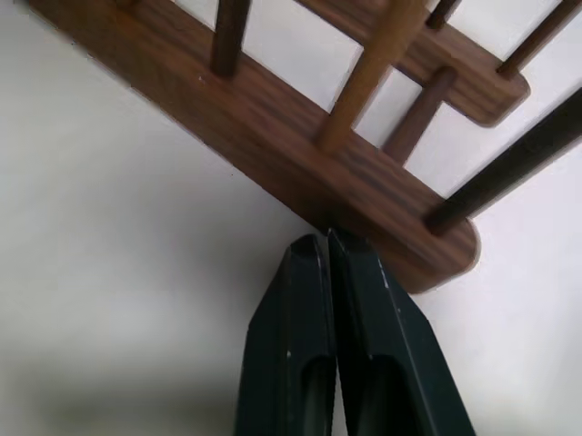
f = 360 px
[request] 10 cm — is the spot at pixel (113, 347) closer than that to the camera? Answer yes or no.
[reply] yes
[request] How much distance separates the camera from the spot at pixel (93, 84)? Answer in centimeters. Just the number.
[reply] 11.3
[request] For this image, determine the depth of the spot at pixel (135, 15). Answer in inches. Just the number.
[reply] 4.1
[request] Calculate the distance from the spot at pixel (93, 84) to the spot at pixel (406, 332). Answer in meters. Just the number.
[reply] 0.115
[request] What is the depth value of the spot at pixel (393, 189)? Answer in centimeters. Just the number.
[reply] 9.7
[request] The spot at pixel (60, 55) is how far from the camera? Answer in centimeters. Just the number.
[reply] 11.3
